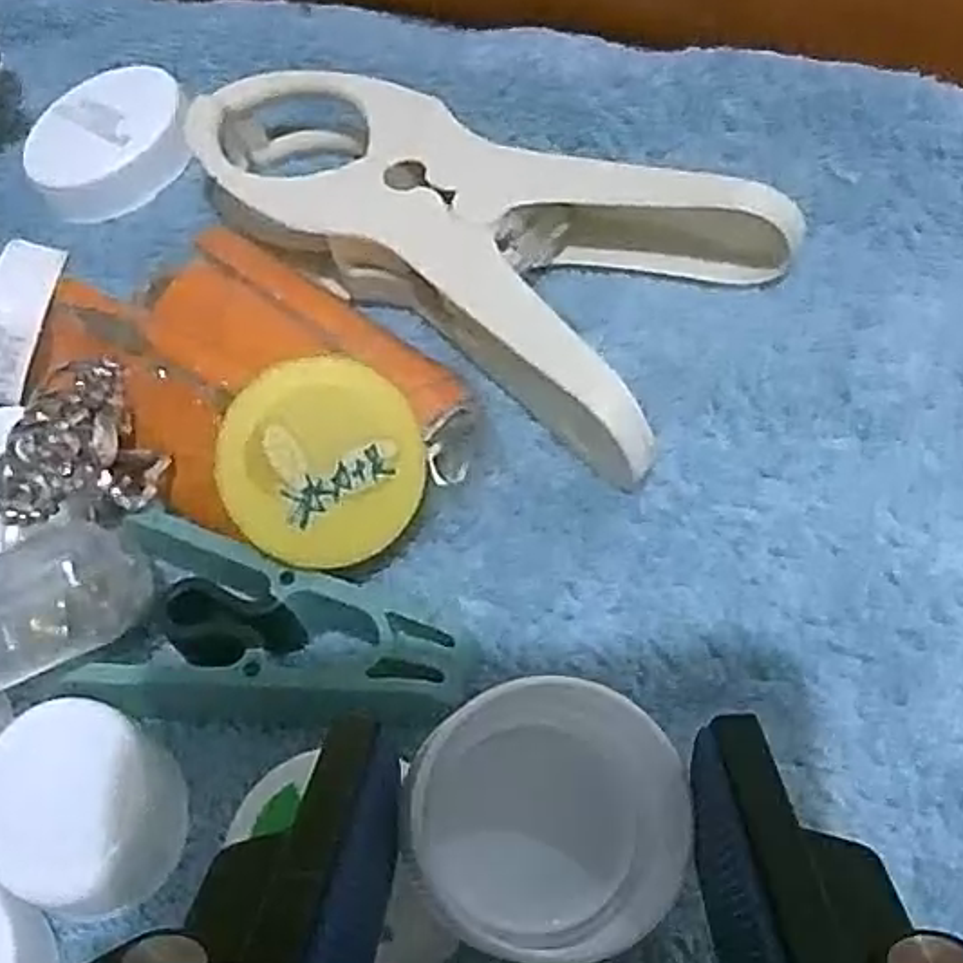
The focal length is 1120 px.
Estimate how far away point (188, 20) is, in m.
0.24
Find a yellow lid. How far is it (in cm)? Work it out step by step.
Position in the image: (317, 463)
Opposite edges: (321, 356), (321, 570)
Span in the image = 570 - 356 = 214 px
True span ≈ 2.9 cm
Distance = focal length × true span / span in the image = 1120 × 2.9 / 214 = 15.2 cm
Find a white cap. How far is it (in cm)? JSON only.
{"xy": [548, 842], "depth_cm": 11.3}
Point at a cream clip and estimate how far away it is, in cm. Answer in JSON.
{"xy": [476, 237], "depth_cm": 17.1}
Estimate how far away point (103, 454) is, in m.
0.16
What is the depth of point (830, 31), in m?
0.18
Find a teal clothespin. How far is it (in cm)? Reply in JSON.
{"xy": [295, 644], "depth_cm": 14.7}
